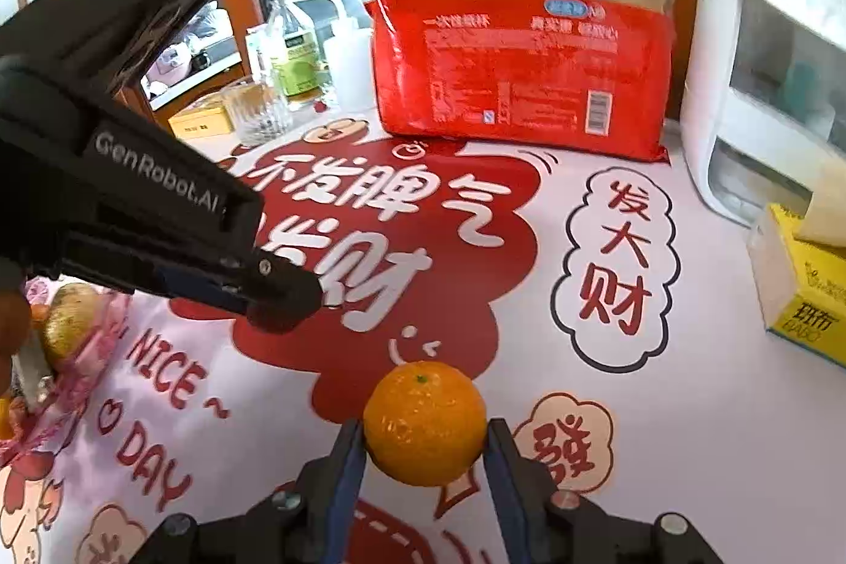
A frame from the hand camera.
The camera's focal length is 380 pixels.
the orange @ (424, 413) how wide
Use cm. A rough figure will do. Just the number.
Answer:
4
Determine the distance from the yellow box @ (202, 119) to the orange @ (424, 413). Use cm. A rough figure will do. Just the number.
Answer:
62
